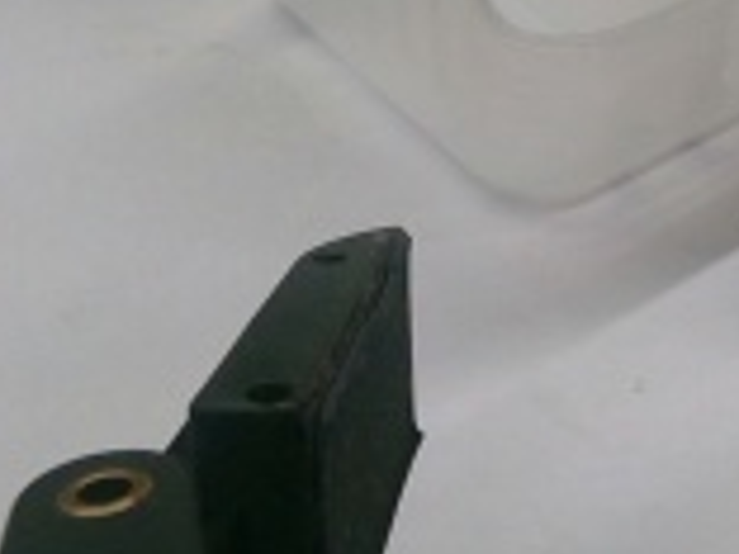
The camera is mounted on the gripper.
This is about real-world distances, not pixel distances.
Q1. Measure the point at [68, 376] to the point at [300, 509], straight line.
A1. The point at [300, 509] lies at a distance from the point at [68, 376] of about 14.6 cm.

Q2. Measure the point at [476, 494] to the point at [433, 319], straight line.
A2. The point at [433, 319] lies at a distance from the point at [476, 494] of about 4.3 cm.

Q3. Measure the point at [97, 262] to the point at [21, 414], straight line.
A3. The point at [21, 414] lies at a distance from the point at [97, 262] of about 4.0 cm.

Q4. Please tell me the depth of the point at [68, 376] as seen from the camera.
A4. The z-distance from the camera to the point at [68, 376] is 21.2 cm.

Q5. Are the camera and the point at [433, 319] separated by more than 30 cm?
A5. No.

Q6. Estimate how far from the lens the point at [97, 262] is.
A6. Seen from the camera, the point at [97, 262] lies at a depth of 23.3 cm.

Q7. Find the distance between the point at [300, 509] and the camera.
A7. Along the camera's viewing axis, the point at [300, 509] is 7.5 cm out.

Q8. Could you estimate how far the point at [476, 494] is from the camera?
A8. The picture puts the point at [476, 494] at a depth of 18.6 cm.

